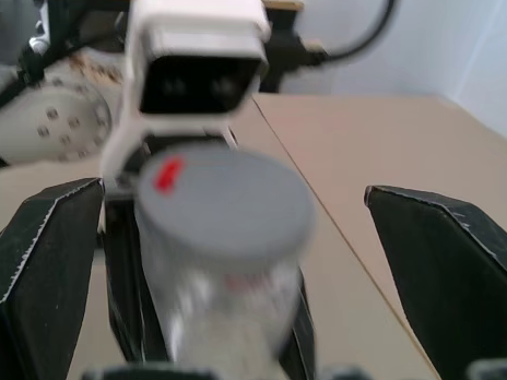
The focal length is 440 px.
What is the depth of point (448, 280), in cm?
7.4
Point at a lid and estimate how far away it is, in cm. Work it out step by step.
Position in the image: (232, 209)
Edge pixels: (138, 187), (309, 230)
Apparent size = √((309 − 138)² + (230 − 187)²) = 176 px
Physical size ≈ 4.5 cm
Distance = focal length × physical size / apparent size = 440 × 4.5 / 176 = 11.2 cm
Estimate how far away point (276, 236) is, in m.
0.10
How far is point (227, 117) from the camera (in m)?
0.17
